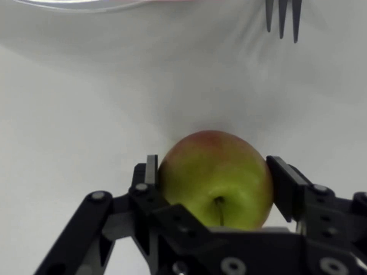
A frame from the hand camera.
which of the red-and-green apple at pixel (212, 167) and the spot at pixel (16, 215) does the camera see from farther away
spot at pixel (16, 215)
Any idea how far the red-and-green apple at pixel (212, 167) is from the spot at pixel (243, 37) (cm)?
9.3
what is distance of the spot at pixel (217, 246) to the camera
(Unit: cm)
7.9
